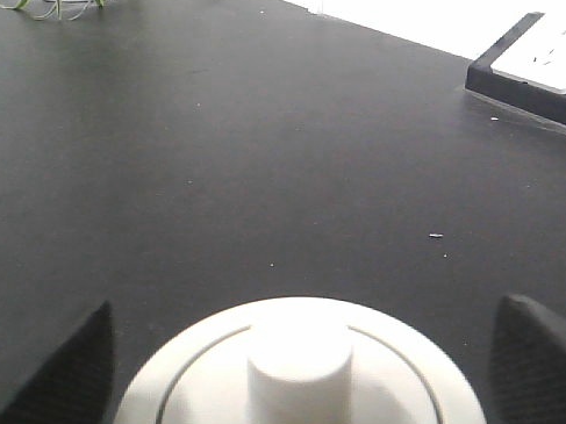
depth reading for the spot at [461, 422]:
122 mm.
the spot at [37, 93] depth beyond the spot at [339, 397]:
471 mm.
the spot at [306, 380] depth value:
111 mm.
depth reading for the spot at [486, 119]:
501 mm.
estimated depth of the spot at [288, 16]:
907 mm.
the spot at [251, 137] distance from viewpoint:
476 mm.
the spot at [306, 380] / the spot at [461, 422] distance:
38 mm.
